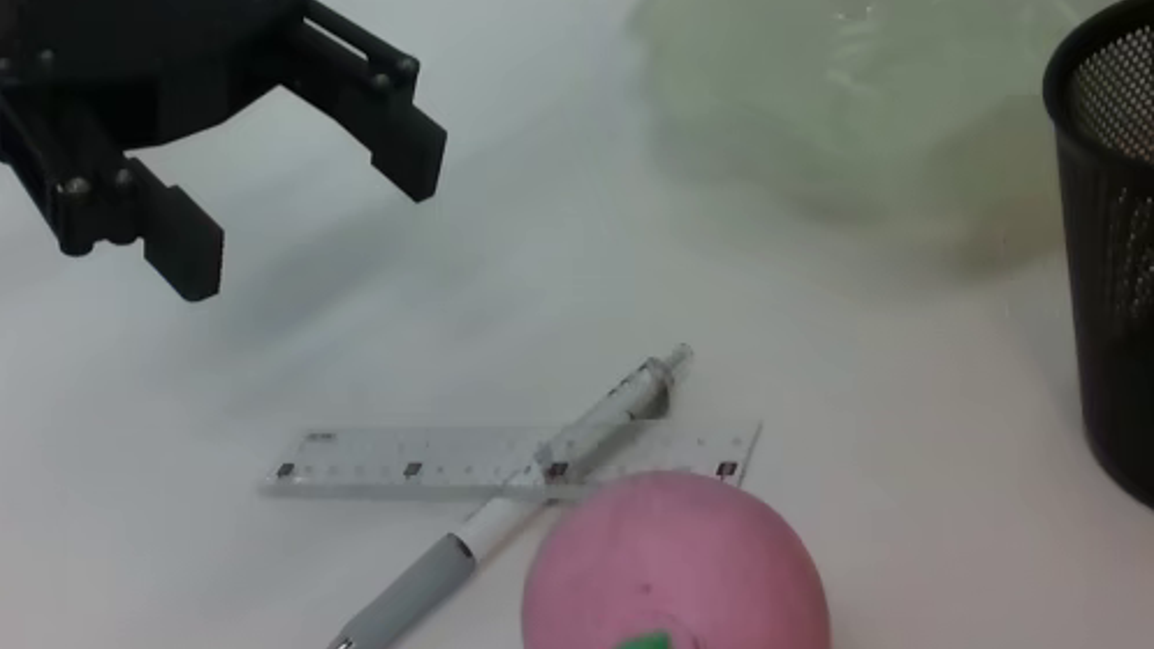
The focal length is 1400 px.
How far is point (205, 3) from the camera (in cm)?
35.8
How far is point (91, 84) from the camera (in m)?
0.335
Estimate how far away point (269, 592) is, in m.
0.409
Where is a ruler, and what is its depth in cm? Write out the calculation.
Position in the image: (374, 462)
Edge pixels: (271, 467), (749, 458)
Size in pixels = √((749 − 271)² + (467 − 458)²) = 478 px
Actual size ≈ 15.3 cm
Distance = focal length × actual size ÷ size in pixels = 1400 × 15.3 ÷ 478 = 44.8 cm
